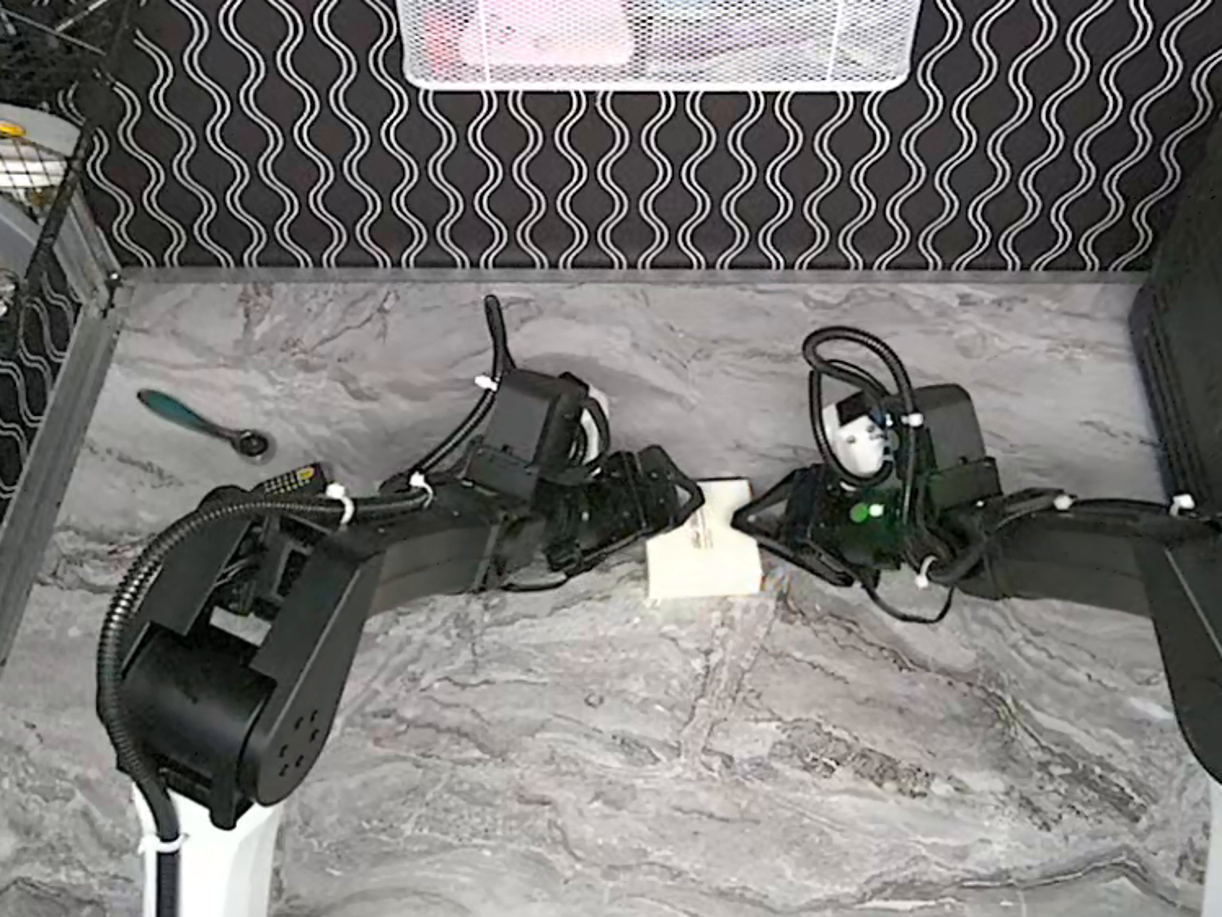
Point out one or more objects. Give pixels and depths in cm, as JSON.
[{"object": "cream drawer jewelry box", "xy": [710, 557], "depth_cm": 99.4}, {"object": "pink triangle card", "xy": [562, 5], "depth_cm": 87.8}]
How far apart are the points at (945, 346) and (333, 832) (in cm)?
70.6
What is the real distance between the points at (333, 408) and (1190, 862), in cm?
78.5
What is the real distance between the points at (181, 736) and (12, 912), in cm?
43.6
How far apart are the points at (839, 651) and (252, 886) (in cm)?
51.2
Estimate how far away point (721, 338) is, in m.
1.180
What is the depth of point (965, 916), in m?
0.846
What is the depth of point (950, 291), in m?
1.228
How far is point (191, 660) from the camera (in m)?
0.550
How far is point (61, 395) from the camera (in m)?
1.202
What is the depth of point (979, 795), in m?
0.902
